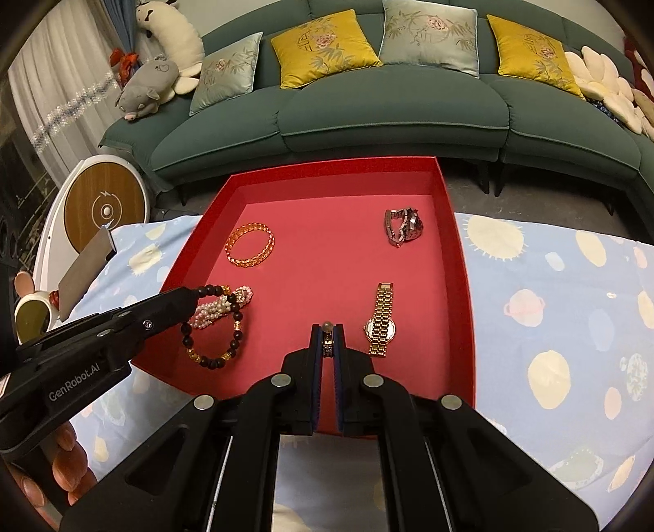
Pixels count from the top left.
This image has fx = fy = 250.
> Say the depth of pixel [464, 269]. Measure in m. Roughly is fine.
0.14 m
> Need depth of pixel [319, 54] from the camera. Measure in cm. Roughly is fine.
74 cm
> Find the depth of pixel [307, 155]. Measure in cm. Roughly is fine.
78 cm
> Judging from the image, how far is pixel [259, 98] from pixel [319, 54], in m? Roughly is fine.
0.31 m
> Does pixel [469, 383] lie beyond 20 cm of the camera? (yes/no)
no
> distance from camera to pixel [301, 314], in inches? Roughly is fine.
8 in
